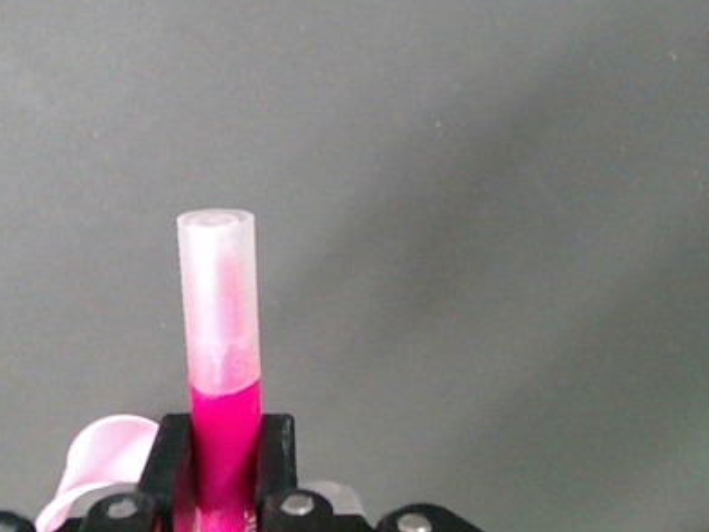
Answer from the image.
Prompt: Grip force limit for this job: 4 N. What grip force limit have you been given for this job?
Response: My grip force limit for this job is 4 N.

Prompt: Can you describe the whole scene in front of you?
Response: A bright pink marker-like object with a translucent, frosted end stands between black gripper jaws near the bottom of the view. A pale pink curved piece shows beside the jaws on the left. The rest of the view is a plain grey surface with soft shadows and a few small specks.

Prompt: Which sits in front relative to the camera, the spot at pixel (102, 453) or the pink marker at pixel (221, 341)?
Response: pink marker

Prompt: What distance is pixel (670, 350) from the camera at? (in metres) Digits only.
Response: 0.57

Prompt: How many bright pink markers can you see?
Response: I can see one bright pink marker.

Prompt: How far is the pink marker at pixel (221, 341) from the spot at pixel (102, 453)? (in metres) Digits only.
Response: 0.35

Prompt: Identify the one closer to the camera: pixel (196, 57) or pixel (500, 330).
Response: pixel (196, 57)

